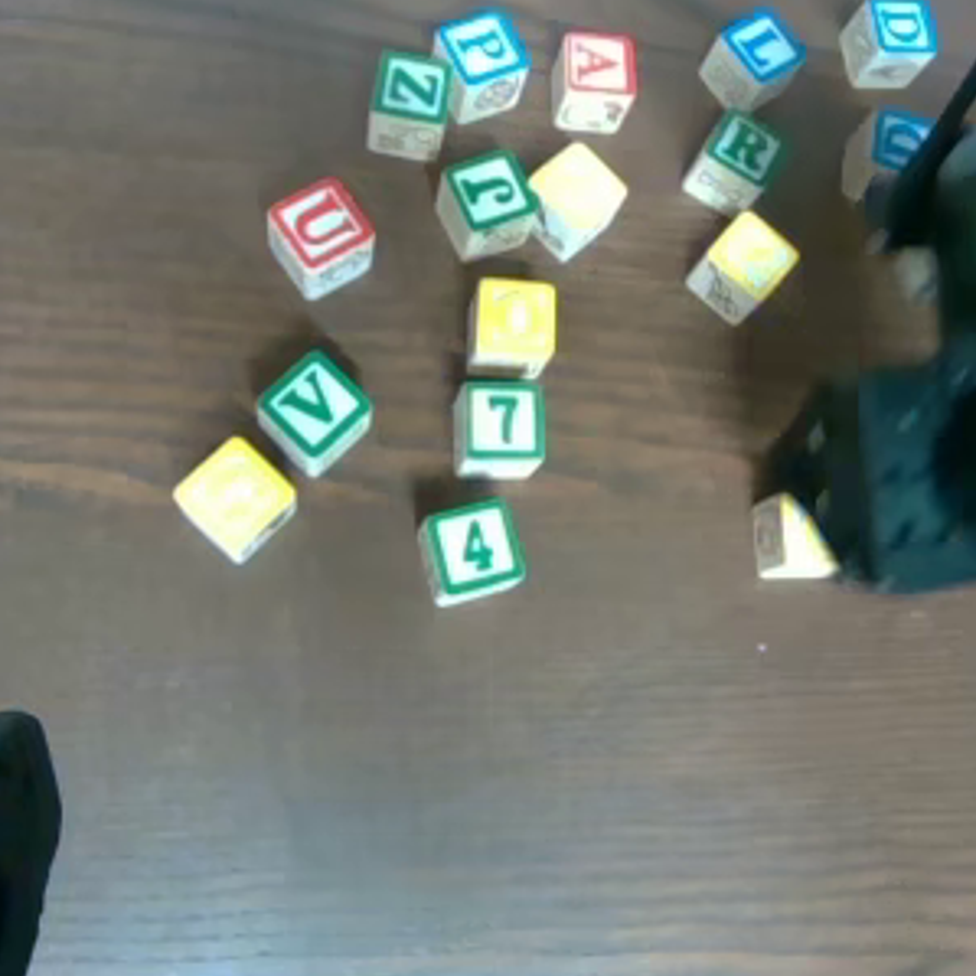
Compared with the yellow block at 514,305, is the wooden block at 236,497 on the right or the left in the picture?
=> left
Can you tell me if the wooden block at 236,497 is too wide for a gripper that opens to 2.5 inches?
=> No
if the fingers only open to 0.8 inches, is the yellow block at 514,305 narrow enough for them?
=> No
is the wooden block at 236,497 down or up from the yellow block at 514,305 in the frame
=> down
